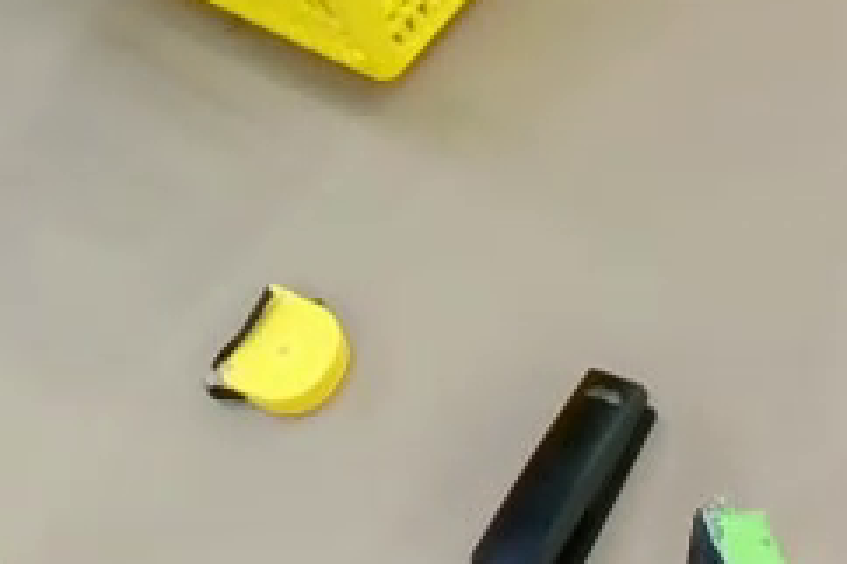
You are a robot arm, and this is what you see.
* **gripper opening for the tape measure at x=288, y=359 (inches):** 2.3
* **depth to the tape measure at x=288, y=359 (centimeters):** 62.0
